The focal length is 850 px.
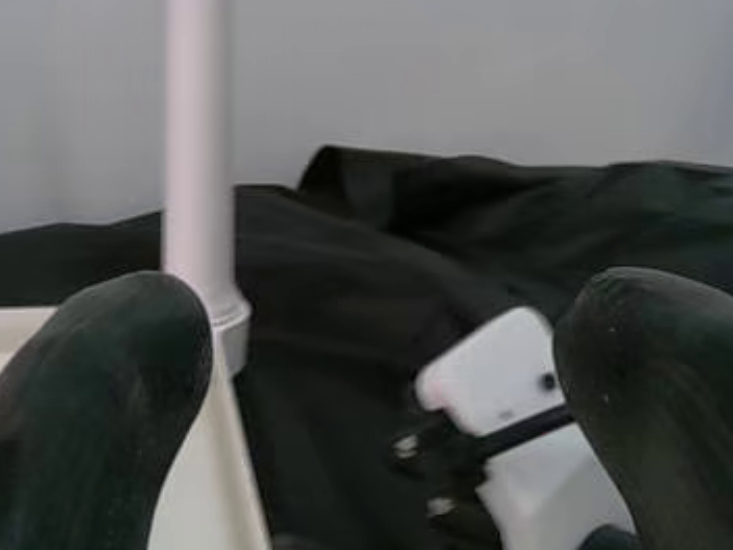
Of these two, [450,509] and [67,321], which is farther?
[450,509]

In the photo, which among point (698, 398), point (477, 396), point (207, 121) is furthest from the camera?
point (207, 121)

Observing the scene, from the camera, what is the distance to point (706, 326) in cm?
7.9

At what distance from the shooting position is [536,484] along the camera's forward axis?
0.803ft

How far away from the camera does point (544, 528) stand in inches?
9.62

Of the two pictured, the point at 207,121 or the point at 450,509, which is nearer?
the point at 450,509

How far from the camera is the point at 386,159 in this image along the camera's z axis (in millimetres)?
692

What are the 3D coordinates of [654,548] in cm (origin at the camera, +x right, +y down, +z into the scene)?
(2.7, 2.6, 8.3)

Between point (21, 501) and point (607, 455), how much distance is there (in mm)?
63

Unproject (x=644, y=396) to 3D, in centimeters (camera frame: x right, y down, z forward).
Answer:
(2.7, 1.2, 8.5)

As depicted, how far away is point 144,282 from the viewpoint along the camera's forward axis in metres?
0.093

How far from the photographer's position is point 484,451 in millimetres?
247

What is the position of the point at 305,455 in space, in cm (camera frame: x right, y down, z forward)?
(-2.9, 8.3, 39.0)

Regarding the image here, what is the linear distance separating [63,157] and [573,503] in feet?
1.560

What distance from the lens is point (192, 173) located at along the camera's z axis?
429 millimetres

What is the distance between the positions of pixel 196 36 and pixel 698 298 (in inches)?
14.55

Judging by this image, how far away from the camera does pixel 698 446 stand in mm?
75

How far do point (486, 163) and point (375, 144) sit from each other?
0.445ft

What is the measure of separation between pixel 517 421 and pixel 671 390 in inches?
6.83

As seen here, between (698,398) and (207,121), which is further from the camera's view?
(207,121)

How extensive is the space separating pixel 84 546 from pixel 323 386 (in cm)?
38.8

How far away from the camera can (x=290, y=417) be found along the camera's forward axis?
42.0 centimetres

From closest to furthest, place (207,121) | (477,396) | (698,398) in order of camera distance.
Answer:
(698,398) < (477,396) < (207,121)
